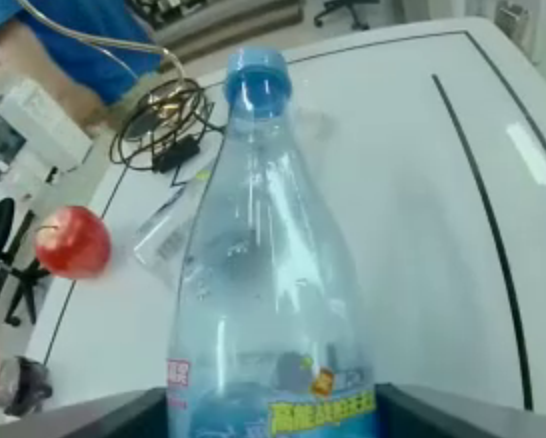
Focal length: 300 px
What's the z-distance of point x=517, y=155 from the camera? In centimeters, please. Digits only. 21.7
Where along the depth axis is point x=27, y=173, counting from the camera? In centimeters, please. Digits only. 207.2
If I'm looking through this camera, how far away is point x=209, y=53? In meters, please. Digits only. 2.952
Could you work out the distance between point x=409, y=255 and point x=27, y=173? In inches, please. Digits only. 111.9
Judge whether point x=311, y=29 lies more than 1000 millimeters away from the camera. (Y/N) Y
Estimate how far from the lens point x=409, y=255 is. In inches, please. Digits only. 8.1
